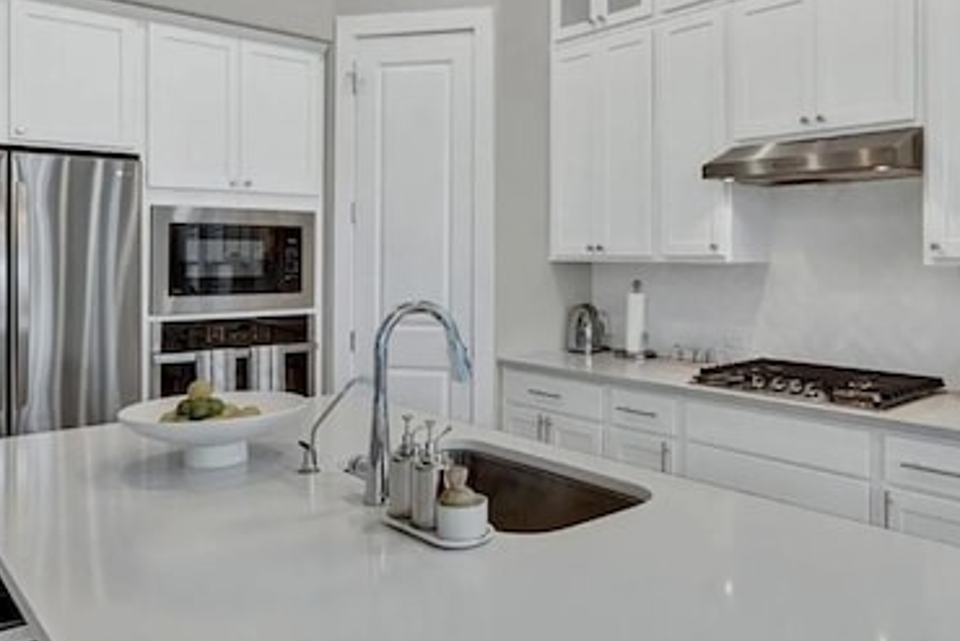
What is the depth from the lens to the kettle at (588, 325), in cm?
413.3
